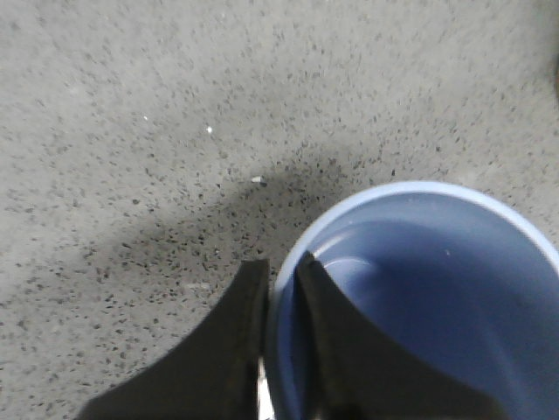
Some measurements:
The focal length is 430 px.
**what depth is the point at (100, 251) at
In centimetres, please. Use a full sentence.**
From the lens, the point at (100, 251) is about 20.7 cm away.

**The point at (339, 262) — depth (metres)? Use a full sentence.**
The camera is separated from the point at (339, 262) by 0.190 m.

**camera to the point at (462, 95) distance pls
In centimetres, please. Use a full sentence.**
In camera coordinates, the point at (462, 95) has a depth of 24.6 cm.

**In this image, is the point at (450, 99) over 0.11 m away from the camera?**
Yes

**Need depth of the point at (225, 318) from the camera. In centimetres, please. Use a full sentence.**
Seen from the camera, the point at (225, 318) lies at a depth of 8.7 cm.

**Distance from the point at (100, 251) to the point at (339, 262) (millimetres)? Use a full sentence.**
A straight line from the point at (339, 262) to the point at (100, 251) would be 114 mm long.

